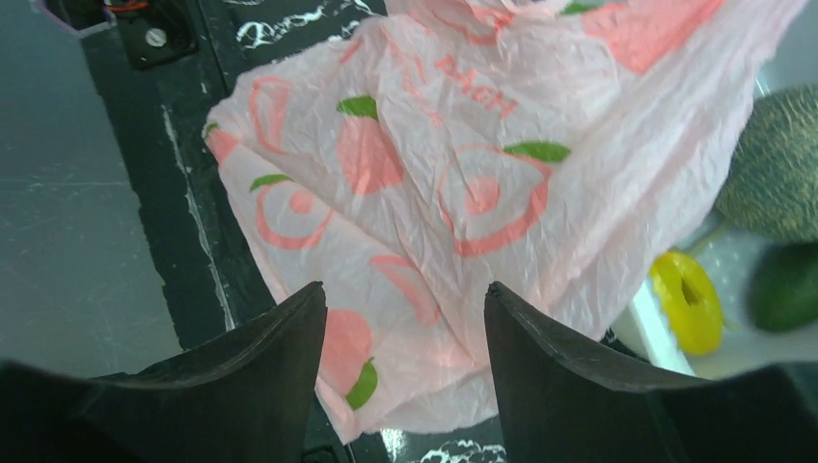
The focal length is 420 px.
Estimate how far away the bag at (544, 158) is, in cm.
23.7
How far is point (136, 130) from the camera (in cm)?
41.4
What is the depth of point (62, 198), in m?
0.412
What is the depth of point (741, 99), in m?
0.200
